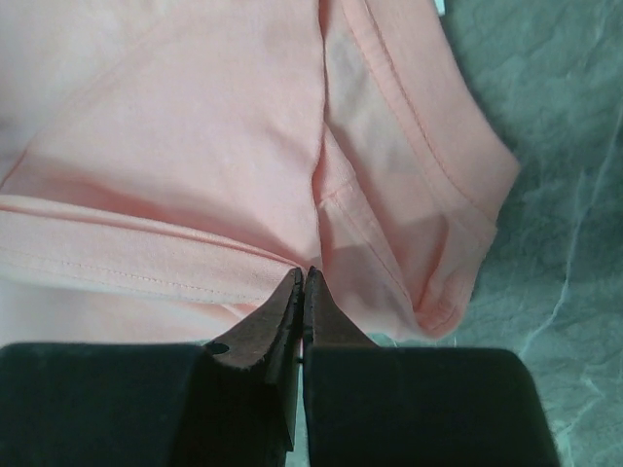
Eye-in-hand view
Could you estimate how far the surface at (17,163) is from the camera?
7.8 inches.
Estimate the camera's range to the surface at (128,349).
1.3 inches.
What's the depth to the surface at (507,258)?
5.7 inches.
From this vantage point, how far off is the surface at (128,439)?
1.1 inches.
how far away is the surface at (299,208) from the camera in this shot
5.9 inches.
Would the surface at (148,21) be more than 9 inches from the camera in this shot?
No.
Is the surface at (482,125) at less than 10 inches from the camera?
Yes.
I need the actual distance from the surface at (148,21) to the surface at (17,163), not the on-screen one.
4.5 inches.
